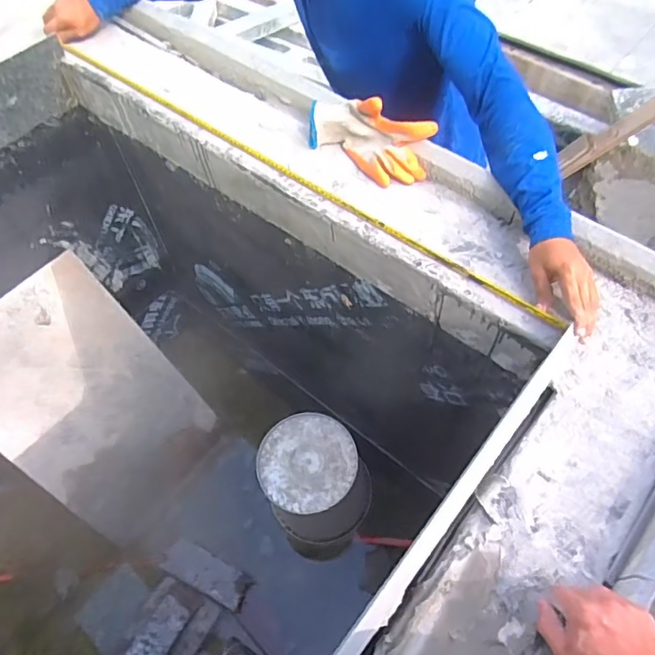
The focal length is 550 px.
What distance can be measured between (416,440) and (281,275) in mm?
507

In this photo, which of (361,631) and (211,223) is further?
(211,223)

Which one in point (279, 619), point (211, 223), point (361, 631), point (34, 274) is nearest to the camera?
point (361, 631)

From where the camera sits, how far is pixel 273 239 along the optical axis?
3.539 feet

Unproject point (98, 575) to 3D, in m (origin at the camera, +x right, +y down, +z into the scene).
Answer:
(-0.663, 0.719, 1.581)

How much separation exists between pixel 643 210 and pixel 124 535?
1816 mm

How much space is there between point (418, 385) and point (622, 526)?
52.1cm

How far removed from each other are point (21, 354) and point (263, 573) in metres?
0.889

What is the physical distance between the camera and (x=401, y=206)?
0.892 m

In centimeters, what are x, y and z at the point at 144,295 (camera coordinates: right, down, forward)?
(-58.4, -10.2, 174.5)

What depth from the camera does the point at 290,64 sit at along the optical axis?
2.483m

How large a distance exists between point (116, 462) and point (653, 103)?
1865 mm

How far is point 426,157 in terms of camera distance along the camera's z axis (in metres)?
0.902

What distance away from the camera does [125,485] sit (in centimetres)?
152.2

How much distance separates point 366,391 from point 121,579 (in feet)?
3.111

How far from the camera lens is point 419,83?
1.009m

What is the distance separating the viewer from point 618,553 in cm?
59.8

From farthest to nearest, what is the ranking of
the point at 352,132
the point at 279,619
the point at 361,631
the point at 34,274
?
the point at 279,619, the point at 34,274, the point at 352,132, the point at 361,631

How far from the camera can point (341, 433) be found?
1.425 m

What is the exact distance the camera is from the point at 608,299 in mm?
777

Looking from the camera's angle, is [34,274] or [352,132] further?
[34,274]

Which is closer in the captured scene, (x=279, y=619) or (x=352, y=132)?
(x=352, y=132)

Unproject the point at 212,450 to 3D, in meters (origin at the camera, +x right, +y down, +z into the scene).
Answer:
(-0.348, 0.372, 1.648)
